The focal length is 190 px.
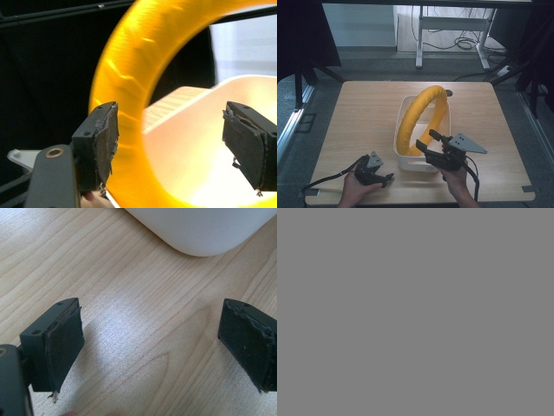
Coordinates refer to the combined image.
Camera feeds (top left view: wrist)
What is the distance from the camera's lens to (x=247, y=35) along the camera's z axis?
4.937 ft

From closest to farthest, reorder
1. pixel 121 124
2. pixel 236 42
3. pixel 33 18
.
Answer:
1. pixel 121 124
2. pixel 33 18
3. pixel 236 42

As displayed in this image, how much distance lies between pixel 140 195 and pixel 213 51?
1.836 m

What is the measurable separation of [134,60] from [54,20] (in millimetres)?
1106

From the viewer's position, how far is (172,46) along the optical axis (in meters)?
0.125

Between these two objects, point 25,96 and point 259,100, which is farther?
point 25,96

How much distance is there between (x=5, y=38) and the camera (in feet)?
3.280

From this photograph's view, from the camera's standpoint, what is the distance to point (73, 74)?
4.023ft

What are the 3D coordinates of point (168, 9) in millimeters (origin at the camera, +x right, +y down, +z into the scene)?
(18, -58, 114)

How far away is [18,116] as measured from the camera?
1.089 m

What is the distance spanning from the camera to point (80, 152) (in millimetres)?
72

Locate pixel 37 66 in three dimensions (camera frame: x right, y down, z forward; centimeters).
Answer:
(-56.4, -21.2, 110.6)

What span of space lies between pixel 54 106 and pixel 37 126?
0.477ft

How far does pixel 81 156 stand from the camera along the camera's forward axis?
72 millimetres

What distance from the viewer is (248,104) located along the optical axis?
0.278 meters

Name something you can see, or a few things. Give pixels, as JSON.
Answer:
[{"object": "ring", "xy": [122, 87]}]

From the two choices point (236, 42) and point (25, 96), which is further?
point (236, 42)

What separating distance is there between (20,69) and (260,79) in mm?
1150
